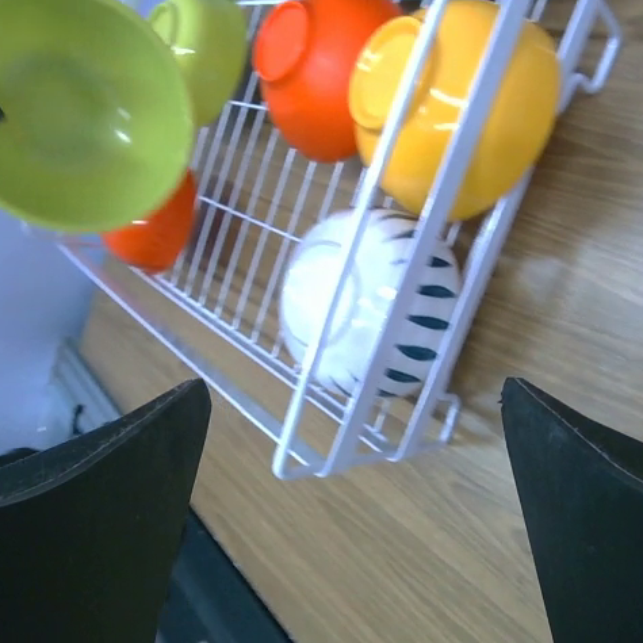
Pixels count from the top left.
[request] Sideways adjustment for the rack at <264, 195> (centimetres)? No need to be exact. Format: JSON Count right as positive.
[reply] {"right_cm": -9}
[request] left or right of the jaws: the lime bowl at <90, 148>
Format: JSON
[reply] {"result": "left"}
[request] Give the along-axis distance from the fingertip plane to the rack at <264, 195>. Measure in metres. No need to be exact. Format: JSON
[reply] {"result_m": 0.31}
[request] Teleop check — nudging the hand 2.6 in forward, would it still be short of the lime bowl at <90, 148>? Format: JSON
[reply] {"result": true}
